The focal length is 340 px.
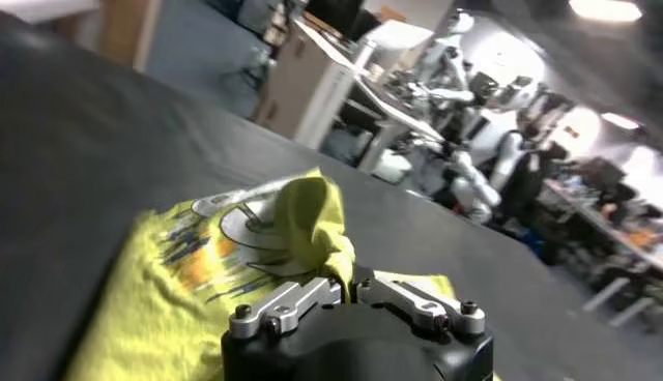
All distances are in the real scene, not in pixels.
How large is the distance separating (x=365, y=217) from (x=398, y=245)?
0.066 m

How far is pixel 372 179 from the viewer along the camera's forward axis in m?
0.688

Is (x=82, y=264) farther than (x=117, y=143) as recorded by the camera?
No

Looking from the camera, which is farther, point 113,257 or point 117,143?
point 117,143

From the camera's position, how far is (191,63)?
2.704 meters

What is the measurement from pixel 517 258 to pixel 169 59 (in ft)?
8.715

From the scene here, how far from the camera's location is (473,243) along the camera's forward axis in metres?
0.750

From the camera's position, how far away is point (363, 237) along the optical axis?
0.480m

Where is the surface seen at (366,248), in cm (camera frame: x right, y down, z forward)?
(4.5, 7.7, 46.0)

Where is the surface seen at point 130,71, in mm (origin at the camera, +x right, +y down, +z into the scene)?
(-274, -162, 457)

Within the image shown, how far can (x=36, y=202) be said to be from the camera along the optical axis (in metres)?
0.244

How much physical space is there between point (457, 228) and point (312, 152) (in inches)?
15.15

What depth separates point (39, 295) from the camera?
201 mm

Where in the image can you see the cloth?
(312, 217)

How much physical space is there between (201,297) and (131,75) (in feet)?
1.141

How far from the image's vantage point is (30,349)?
0.591 ft

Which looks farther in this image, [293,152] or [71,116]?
[293,152]

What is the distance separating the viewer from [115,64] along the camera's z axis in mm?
452
